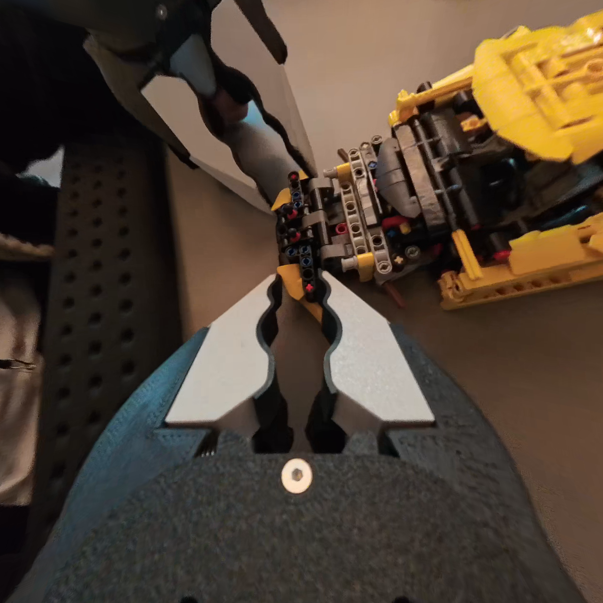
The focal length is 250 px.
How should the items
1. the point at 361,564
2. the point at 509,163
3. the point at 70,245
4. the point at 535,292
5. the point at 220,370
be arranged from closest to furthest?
the point at 361,564
the point at 220,370
the point at 509,163
the point at 535,292
the point at 70,245

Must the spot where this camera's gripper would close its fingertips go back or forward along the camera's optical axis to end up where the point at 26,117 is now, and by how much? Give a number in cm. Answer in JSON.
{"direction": "forward", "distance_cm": 8.4}

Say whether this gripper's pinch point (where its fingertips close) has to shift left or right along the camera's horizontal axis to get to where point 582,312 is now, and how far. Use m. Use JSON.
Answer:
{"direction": "right", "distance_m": 0.142}

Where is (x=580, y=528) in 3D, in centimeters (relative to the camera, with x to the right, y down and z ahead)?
(11.3, 9.2, 10.3)

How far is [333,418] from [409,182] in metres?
0.12

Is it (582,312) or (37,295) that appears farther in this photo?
(37,295)

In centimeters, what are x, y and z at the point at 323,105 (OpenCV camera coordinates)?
(1.9, -17.0, 21.9)

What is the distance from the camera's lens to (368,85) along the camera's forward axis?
21.5cm

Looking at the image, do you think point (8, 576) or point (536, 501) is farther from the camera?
point (8, 576)

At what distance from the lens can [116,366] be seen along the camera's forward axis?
0.16 metres

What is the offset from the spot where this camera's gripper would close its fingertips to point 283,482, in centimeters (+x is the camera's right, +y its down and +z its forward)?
(-0.3, 5.0, -10.3)

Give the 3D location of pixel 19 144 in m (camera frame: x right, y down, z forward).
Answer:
(-0.279, -0.155, 0.250)

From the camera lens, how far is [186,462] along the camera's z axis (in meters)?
0.06

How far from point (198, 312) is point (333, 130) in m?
0.18

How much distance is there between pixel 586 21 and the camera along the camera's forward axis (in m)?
0.10

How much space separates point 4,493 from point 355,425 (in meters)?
0.28

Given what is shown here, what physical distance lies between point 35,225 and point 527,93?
0.38 meters

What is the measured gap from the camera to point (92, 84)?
0.764ft

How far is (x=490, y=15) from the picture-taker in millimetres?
208

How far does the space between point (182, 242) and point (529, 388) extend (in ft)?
0.79

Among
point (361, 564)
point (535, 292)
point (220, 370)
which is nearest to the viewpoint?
point (361, 564)

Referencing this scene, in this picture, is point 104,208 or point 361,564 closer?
point 361,564

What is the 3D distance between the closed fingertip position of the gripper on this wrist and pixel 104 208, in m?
0.18

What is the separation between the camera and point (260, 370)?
77mm

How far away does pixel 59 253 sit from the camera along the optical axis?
0.668ft

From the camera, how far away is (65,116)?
0.815ft

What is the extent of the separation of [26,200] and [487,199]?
380 millimetres
